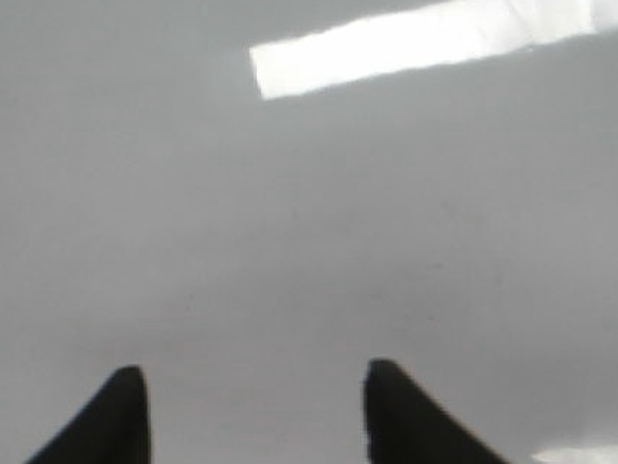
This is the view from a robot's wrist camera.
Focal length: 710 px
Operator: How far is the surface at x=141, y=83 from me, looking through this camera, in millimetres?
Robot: 281 mm.
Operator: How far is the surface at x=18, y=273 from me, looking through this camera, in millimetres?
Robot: 277 mm.
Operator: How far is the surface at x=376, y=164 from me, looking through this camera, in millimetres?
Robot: 267 mm.
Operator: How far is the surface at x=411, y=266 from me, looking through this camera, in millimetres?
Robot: 260 mm.
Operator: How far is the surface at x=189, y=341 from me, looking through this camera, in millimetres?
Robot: 265 mm.
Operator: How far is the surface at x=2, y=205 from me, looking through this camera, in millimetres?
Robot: 281 mm.
